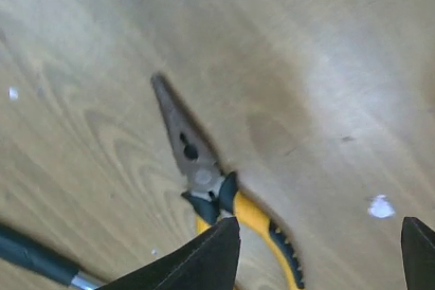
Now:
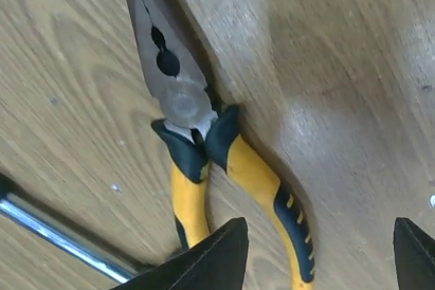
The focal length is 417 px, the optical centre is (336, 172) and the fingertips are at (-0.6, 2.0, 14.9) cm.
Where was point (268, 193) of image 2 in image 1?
[262, 225]
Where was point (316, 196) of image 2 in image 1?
[294, 225]
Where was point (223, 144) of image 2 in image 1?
[230, 196]
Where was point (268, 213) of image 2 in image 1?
[264, 238]
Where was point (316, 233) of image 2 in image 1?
[299, 252]
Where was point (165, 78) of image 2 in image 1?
[189, 162]
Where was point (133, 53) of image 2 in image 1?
[167, 152]
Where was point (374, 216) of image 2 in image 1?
[335, 233]
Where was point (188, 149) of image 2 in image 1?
[207, 205]
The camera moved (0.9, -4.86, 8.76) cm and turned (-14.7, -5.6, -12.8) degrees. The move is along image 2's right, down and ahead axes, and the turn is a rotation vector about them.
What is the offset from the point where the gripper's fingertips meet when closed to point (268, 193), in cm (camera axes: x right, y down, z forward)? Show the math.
Same point in image 1: (262, 225)
Lens distortion: small
With the camera's turn undone = (262, 225) rotated by (14.7, 5.6, 12.8) degrees = (305, 105)
Shift in y = 105 - 193 = -88 px
Pixels from centre = 105 - 172 = -67 px
Depth = (focal length * move down - pixels from centre * move ahead) / shift = (417 * (-4.86) - (-67) * 8.76) / (-88) = (-2026.62 - (-586.92)) / (-88) = -1439.7 / (-88) = 16.4 cm
Right of the camera = (x - centre x) * depth / focal length = (268 - 336) * 16.4 / 417 = -2.7 cm
Down from the camera = (y - centre y) * depth / focal length = (193 - 172) * 16.4 / 417 = 0.8 cm
From the fingertips = (right, down, depth) - fingertips = (-2.7, 0.8, 16.4) - (-0.6, 2.0, 14.9) = (-2.1, -1.2, 1.5) cm
Between the fingers? no
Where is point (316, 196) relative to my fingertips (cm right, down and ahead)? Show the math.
Same point in image 1: (294, 225)
Lens distortion: small
With the camera's turn undone = (294, 225) rotated by (14.7, 5.6, 12.8) degrees = (336, 112)
Shift in y = 112 - 196 = -84 px
Pixels from centre = 112 - 172 = -60 px
Depth = (focal length * move down - pixels from centre * move ahead) / shift = (417 * (-4.86) - (-60) * 8.76) / (-84) = (-2026.62 - (-525.6)) / (-84) = -1501.02 / (-84) = 17.9 cm
Right of the camera = (x - centre x) * depth / focal length = (316 - 336) * 17.9 / 417 = -0.9 cm
Down from the camera = (y - centre y) * depth / focal length = (196 - 172) * 17.9 / 417 = 1.0 cm
From the fingertips = (right, down, depth) - fingertips = (-0.9, 1.0, 17.9) - (-0.6, 2.0, 14.9) = (-0.3, -1.0, 3.0) cm
Between the fingers? no
